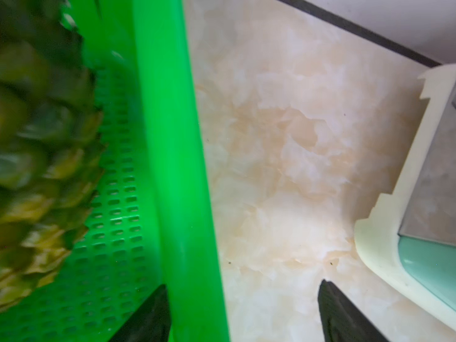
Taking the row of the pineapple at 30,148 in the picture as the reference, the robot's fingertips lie below it.
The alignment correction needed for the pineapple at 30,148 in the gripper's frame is 7.2cm left and 6.5cm up.
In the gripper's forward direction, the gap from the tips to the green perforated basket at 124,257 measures 4.0cm.
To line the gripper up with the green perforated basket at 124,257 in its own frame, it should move 8.3cm left and 2.0cm down.
